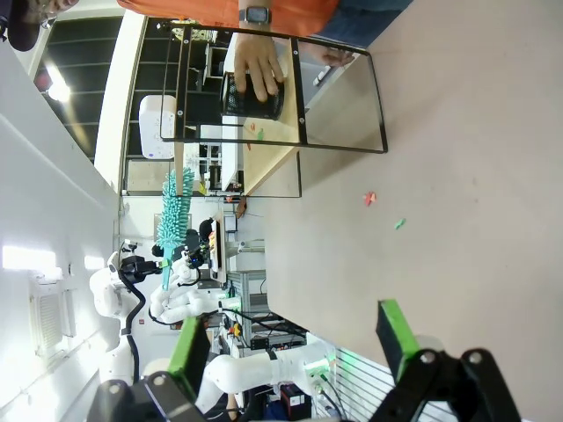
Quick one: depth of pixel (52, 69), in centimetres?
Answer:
454
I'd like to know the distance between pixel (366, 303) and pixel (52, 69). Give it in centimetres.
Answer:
686
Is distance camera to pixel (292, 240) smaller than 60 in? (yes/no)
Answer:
yes
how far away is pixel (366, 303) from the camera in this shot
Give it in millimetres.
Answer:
581
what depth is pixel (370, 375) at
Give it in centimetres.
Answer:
77
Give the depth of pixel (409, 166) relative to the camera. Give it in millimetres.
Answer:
460
